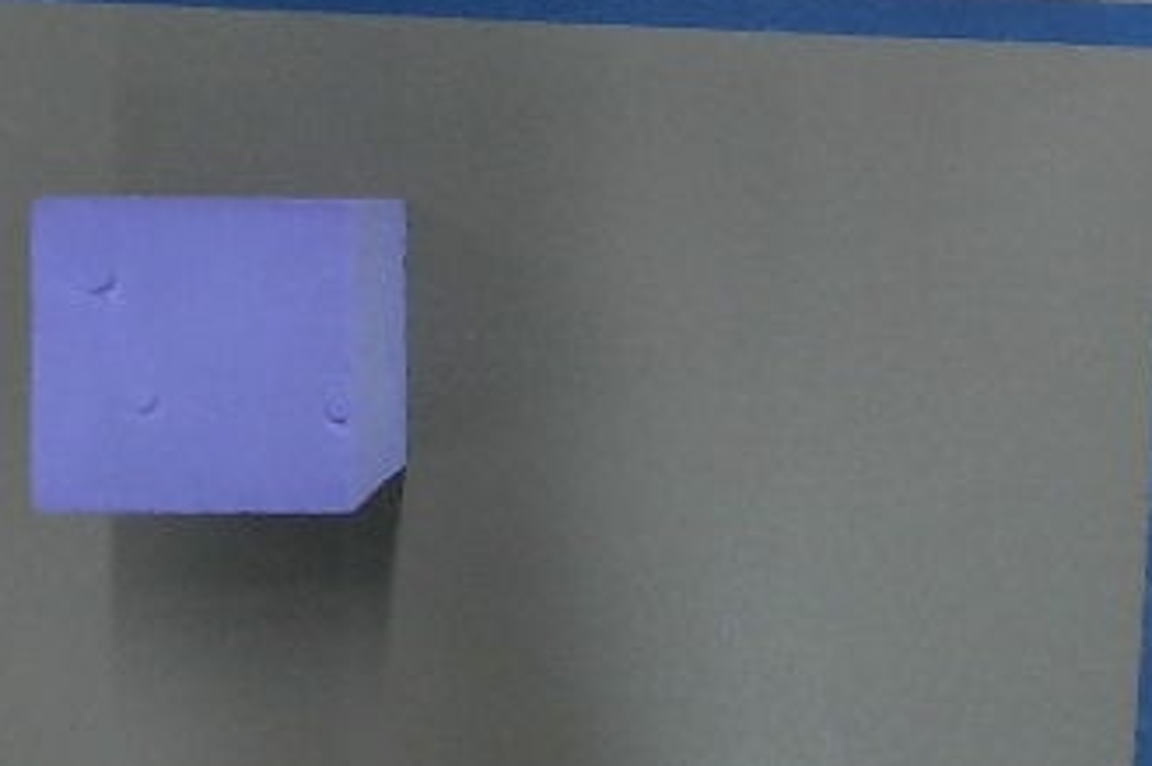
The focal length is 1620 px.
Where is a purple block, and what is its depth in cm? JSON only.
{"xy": [218, 334], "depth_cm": 29.8}
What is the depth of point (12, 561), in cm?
37.3
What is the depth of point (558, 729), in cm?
37.1
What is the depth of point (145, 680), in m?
0.373
